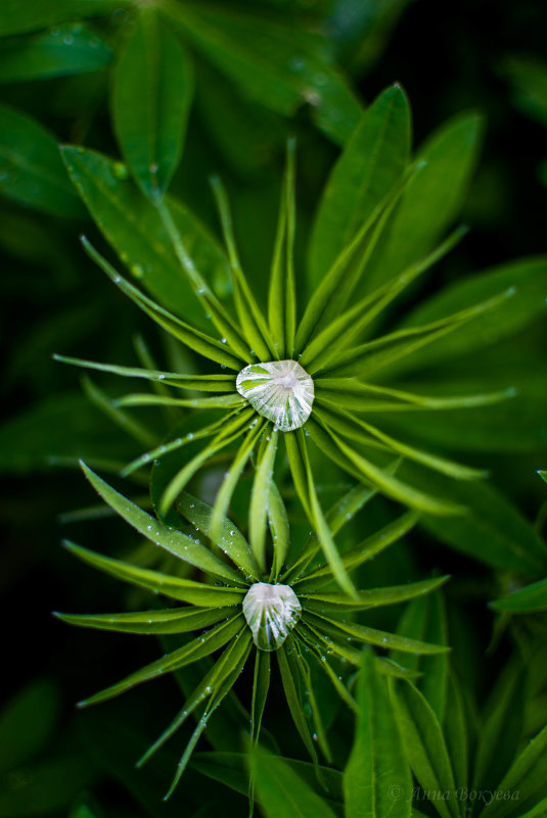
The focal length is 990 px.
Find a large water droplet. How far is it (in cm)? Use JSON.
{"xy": [278, 392], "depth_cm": 12.1}
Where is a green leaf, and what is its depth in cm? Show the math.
Position in the image: (362, 177)
Endpoints: (311, 281), (403, 91)
Size in pixels = sqrt((403 - 311)^2 + (281 - 91)^2) = 211 px
Physical size ≈ 3.1 cm
Distance from the camera = focal length * physical size / size in pixels = 990 * 3.1 / 211 = 14.5 cm
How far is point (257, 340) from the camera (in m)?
0.125
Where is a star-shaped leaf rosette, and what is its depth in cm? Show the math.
Position in the image: (299, 373)
Endpoints: (164, 198), (437, 514)
Size in pixels = sqrt((437 - 164)^2 + (514 - 198)^2) = 418 px
Physical size ≈ 5.2 cm
Distance from the camera = focal length * physical size / size in pixels = 990 * 5.2 / 418 = 12.3 cm
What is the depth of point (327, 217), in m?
0.154
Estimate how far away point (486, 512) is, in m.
0.163
